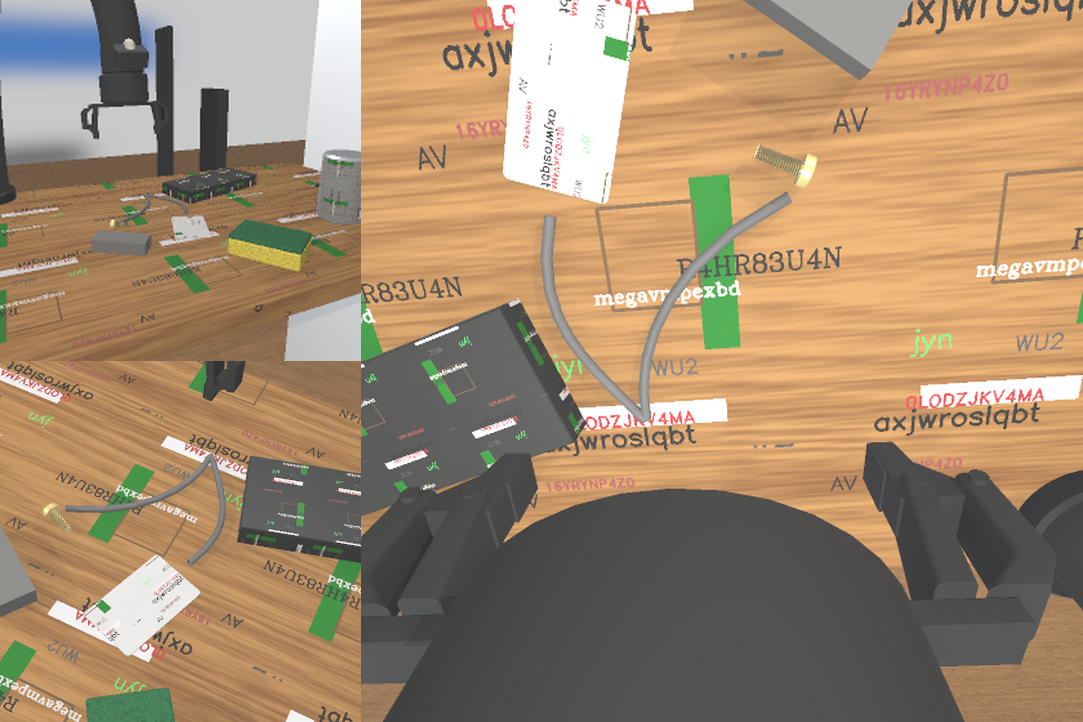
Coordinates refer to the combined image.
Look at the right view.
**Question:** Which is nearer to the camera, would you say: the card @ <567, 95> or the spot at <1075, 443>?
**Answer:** The card @ <567, 95> is in front.

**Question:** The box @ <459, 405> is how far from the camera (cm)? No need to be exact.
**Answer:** That's 24cm.

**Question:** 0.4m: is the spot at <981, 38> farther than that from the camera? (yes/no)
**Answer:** No

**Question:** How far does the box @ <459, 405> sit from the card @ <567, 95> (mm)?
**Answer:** My estimate is 170mm.

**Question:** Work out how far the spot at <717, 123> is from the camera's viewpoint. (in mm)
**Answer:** Roughly 217mm.

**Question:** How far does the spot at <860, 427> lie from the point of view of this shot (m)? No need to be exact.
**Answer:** That's 0.27m.

